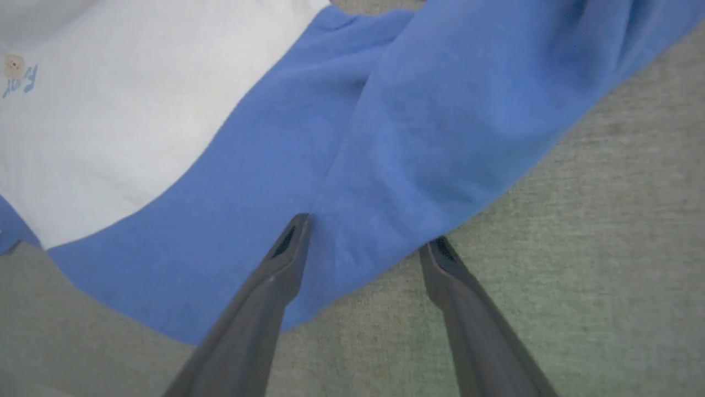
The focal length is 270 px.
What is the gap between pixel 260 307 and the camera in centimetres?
6.7

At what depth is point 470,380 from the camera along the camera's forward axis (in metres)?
0.059

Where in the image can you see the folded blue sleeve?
(440,127)

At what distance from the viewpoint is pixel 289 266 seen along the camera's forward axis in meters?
0.080
